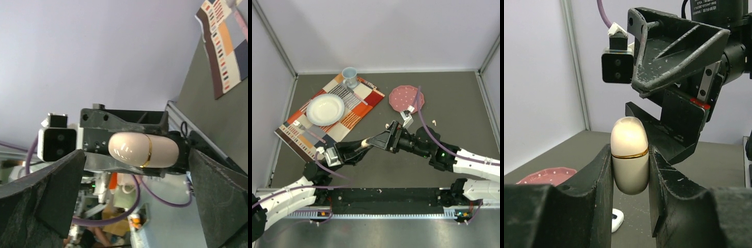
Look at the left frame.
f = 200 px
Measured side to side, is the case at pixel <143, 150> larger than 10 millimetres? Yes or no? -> Yes
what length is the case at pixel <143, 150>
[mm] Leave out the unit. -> 51
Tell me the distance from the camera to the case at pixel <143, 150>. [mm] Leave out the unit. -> 128
